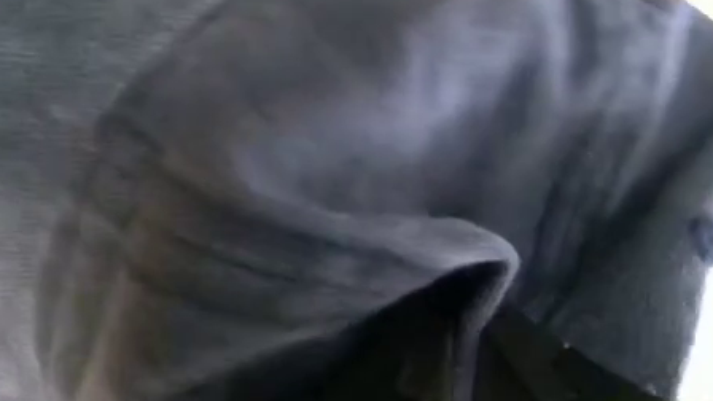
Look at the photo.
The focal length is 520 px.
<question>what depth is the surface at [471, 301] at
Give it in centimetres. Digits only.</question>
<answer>8.8</answer>
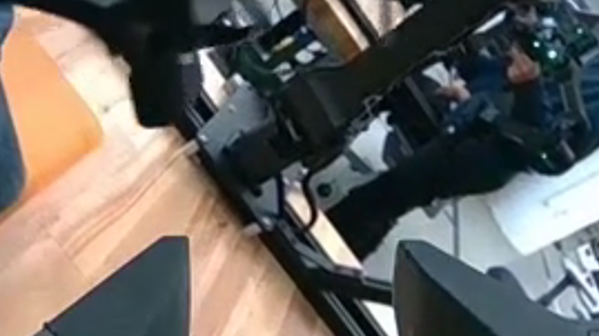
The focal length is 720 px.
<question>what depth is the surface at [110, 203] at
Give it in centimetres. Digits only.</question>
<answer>58.2</answer>
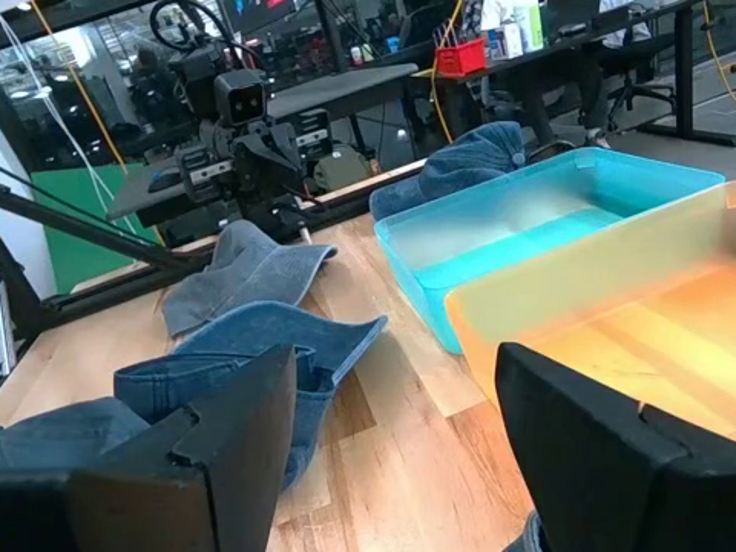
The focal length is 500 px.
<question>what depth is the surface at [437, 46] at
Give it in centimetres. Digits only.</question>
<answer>247.5</answer>
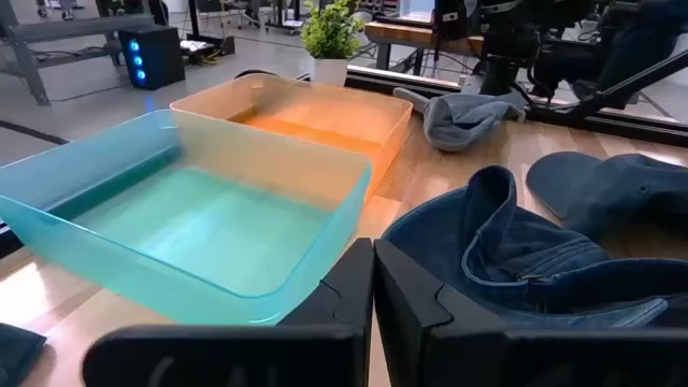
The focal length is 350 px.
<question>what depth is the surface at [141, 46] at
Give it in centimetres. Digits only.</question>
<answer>299.9</answer>
